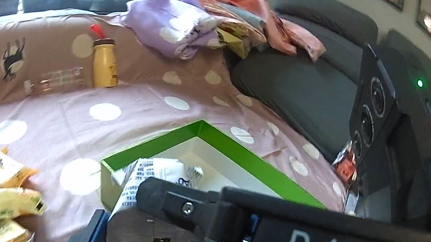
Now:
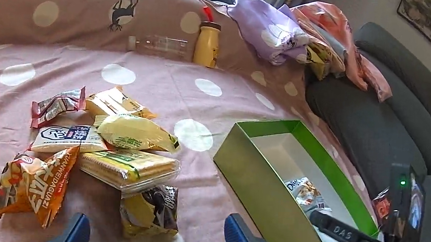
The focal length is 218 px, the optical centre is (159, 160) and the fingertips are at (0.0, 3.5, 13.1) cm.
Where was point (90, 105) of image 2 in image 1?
out of view
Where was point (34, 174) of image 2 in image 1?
out of view
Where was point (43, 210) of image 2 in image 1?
out of view
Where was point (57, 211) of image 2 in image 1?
out of view
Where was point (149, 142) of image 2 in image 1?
[19, 208]
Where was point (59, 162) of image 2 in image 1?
out of view
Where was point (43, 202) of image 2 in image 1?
out of view
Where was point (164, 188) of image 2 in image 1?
out of view
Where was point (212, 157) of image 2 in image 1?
[100, 196]
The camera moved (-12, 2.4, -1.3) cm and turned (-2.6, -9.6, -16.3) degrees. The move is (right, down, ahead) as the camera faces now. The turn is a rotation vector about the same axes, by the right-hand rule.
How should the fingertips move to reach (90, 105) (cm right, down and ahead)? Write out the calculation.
In image 1: out of view, so can't triangulate
Estimated depth ≈ 28.5 cm
Right of the camera ≈ -9.6 cm
Down from the camera ≈ -7.7 cm
Offset = (right, down, depth) − fingertips = (-9.6, -7.7, 28.5) − (0.0, 3.5, 13.1) = (-9.6, -11.2, 15.4) cm
Between the fingers? no
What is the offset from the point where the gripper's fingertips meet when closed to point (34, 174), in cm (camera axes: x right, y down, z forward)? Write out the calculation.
In image 1: out of view, so can't triangulate
Estimated depth ≈ 15.5 cm
Right of the camera ≈ -10.1 cm
Down from the camera ≈ 1.2 cm
Offset = (right, down, depth) − fingertips = (-10.1, 1.2, 15.5) − (0.0, 3.5, 13.1) = (-10.1, -2.3, 2.4) cm
Between the fingers? no
